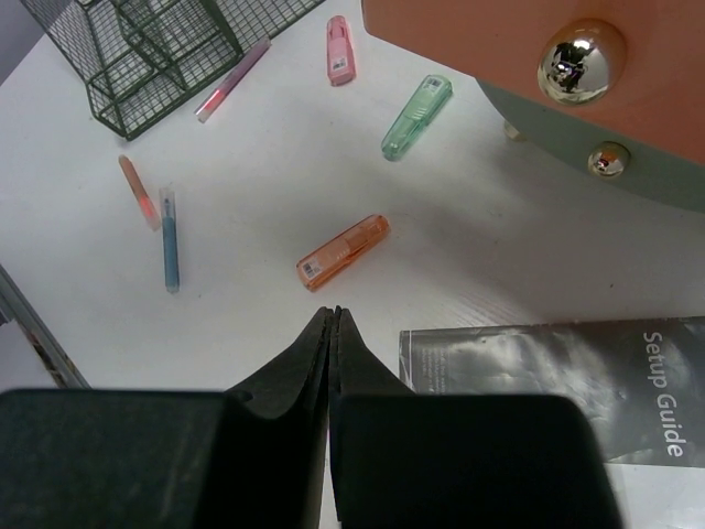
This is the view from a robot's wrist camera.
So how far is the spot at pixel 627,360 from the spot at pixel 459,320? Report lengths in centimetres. Around 10.7 centimetres.
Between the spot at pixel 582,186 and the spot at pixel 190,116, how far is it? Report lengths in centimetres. Around 41.4 centimetres.
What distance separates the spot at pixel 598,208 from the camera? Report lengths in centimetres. Around 30.8 centimetres.
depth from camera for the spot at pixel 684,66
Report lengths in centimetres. Around 11.6 centimetres.
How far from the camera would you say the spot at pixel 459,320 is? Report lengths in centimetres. Around 31.5 centimetres.
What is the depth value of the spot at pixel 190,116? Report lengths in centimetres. Around 49.3 centimetres.
